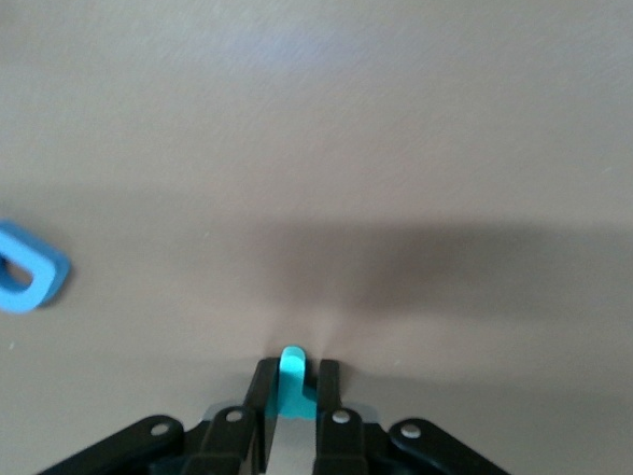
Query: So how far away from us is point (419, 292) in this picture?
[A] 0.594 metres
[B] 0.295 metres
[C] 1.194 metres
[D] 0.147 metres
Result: D
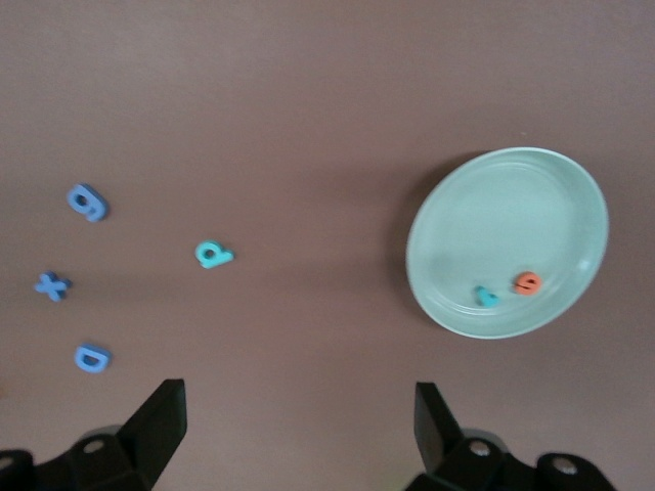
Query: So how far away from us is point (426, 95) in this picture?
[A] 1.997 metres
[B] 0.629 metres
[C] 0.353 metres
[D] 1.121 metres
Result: C
